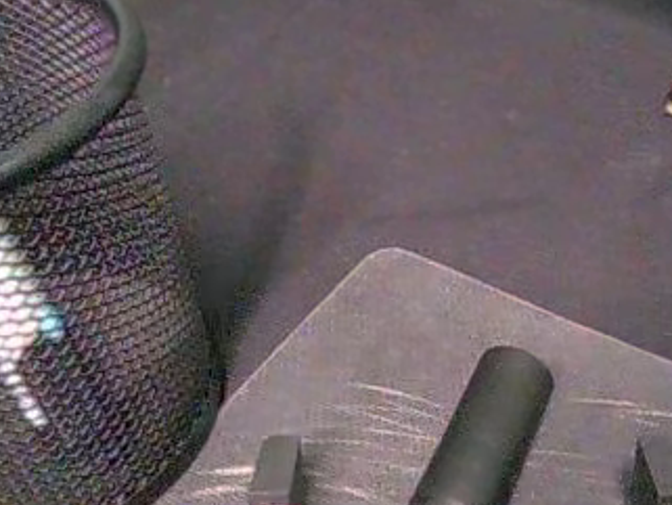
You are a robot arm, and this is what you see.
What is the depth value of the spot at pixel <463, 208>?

Estimated at 26.1 cm.

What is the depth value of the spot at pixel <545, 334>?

Looks like 22.1 cm.

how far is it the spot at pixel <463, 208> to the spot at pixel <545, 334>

It comes to 5.6 cm.

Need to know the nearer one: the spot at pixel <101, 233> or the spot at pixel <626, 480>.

The spot at pixel <101, 233>, I think.

